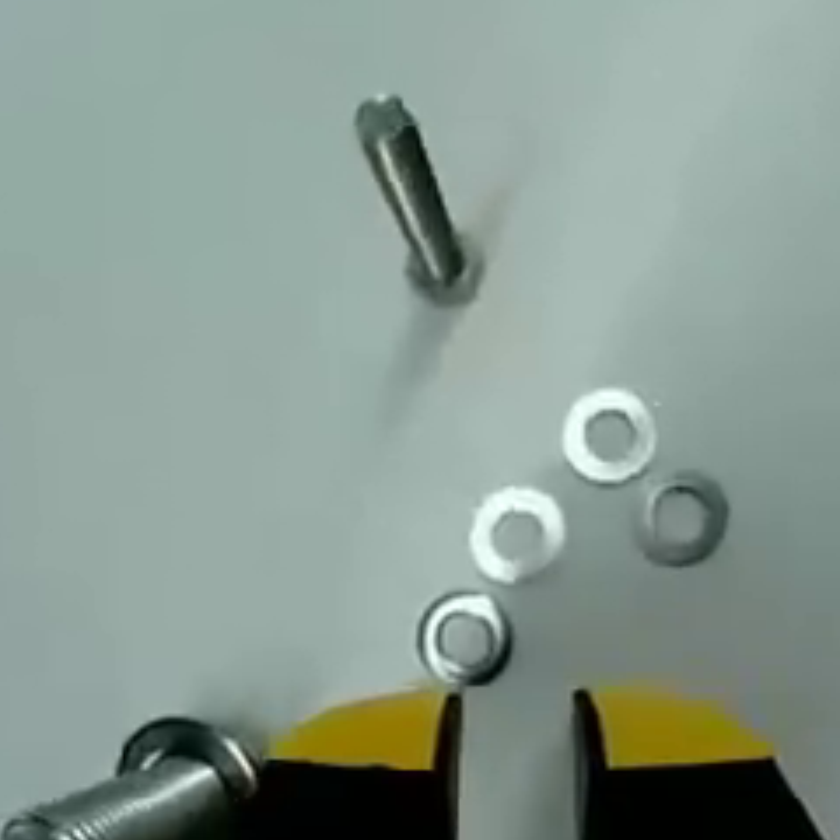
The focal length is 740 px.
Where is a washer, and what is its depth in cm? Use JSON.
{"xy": [610, 404], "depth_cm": 15.6}
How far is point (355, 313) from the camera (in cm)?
16.9
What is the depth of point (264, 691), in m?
0.146
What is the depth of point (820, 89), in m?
0.174
